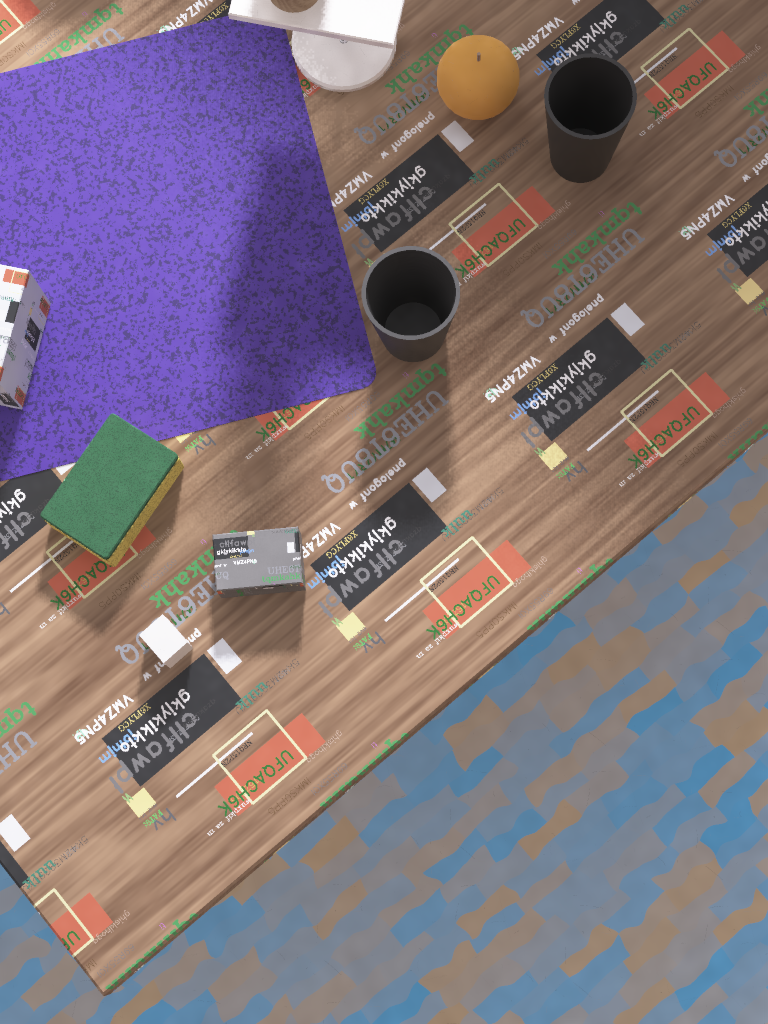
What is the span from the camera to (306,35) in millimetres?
1379

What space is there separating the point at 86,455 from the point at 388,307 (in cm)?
24.8

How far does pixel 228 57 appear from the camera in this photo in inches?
54.53

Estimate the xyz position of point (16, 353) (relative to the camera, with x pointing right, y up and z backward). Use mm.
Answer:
(-266, 115, -1288)

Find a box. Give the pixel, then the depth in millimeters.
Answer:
(259, 562), 1268 millimeters

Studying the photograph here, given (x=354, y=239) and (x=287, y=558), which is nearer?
(x=287, y=558)

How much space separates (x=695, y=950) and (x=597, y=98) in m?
0.941

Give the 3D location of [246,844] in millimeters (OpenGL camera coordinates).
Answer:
(-97, -235, -1259)

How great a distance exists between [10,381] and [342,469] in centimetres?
24.9

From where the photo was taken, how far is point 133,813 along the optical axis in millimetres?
1266

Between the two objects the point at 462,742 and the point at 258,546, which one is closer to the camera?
the point at 258,546

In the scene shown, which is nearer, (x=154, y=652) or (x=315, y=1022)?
(x=154, y=652)

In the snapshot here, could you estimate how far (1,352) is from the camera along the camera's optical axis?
1262 mm

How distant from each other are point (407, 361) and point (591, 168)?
19.7 centimetres

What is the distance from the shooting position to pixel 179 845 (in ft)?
4.134

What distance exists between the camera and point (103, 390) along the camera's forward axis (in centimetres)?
133.2

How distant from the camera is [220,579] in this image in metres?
1.266

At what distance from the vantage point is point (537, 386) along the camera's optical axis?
1321 mm

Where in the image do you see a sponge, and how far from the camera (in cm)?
(112,490), 127.9 cm
